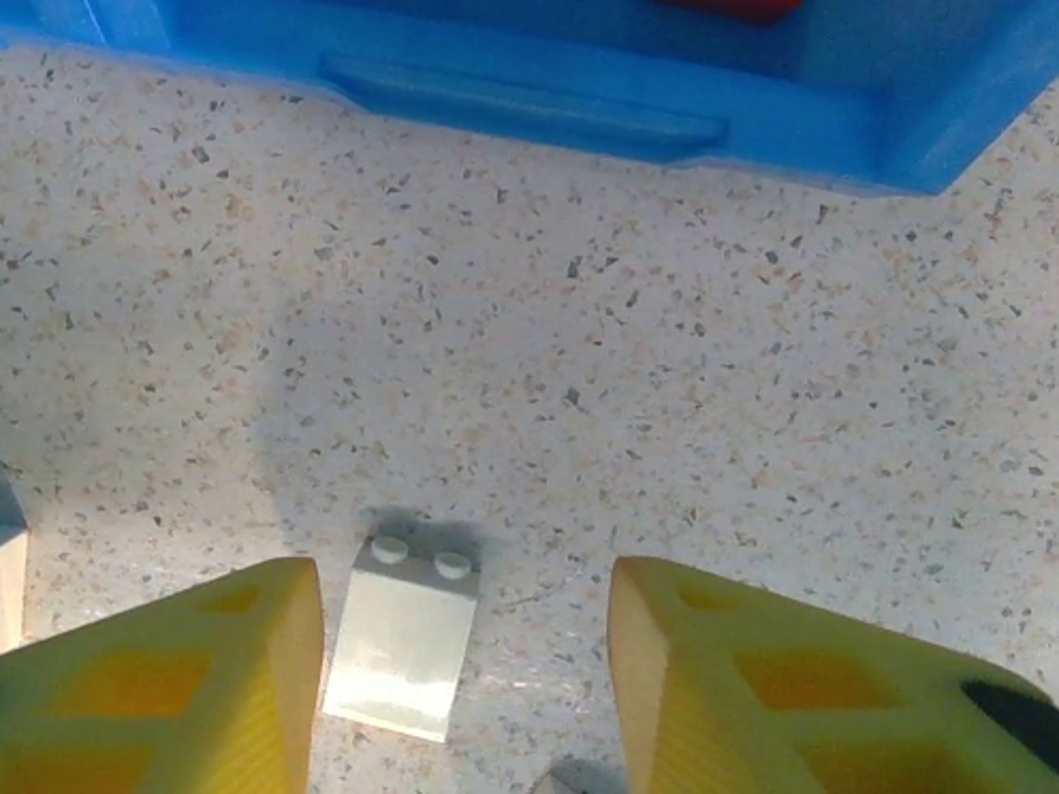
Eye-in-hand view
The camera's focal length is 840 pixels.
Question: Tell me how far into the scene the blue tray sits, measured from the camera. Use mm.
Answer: roughly 159 millimeters

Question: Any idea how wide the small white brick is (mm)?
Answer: roughly 31 millimeters

